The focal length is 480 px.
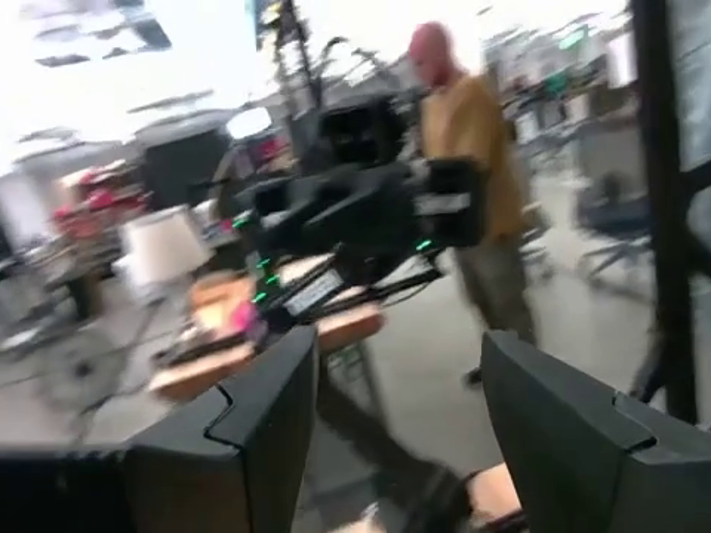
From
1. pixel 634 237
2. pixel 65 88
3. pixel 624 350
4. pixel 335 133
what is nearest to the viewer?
pixel 335 133

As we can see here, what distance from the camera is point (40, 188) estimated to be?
16.128 ft

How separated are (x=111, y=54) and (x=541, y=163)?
429.7 cm

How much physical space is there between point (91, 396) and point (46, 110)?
2.92 m

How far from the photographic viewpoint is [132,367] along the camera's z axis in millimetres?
4082

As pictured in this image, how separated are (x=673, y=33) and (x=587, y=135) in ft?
11.19

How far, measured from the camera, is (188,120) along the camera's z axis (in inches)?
195.80

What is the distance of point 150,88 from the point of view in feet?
15.88

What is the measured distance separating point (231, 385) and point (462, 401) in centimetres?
274.5

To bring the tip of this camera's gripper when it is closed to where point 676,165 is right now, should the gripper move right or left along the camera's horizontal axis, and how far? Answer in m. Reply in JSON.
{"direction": "right", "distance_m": 0.347}

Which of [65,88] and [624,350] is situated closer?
[624,350]

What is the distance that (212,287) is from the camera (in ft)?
8.08

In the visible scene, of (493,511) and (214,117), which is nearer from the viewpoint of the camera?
(493,511)

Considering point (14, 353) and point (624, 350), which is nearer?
point (624, 350)

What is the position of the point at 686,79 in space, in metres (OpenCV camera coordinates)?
(1.562, -0.884, 2.210)

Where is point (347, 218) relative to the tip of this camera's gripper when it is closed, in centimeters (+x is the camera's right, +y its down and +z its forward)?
(-1.8, -5.1, 20.1)

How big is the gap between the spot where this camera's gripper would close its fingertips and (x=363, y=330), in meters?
1.57

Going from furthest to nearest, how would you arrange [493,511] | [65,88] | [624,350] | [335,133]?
1. [65,88]
2. [624,350]
3. [493,511]
4. [335,133]

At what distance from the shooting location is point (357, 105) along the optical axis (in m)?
0.36

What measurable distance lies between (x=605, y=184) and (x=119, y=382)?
4.11 meters

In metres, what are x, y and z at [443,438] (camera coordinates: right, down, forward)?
(0.451, 0.881, 2.426)

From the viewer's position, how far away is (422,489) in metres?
0.57

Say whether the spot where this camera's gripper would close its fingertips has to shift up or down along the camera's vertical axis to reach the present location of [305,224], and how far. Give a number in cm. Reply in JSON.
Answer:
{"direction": "up", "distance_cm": 4.8}

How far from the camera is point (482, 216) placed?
33.2 cm

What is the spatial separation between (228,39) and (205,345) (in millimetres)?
4035

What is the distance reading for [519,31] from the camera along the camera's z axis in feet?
13.84

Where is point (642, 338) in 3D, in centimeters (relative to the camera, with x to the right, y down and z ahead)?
(165.2, 41.4, 270.3)
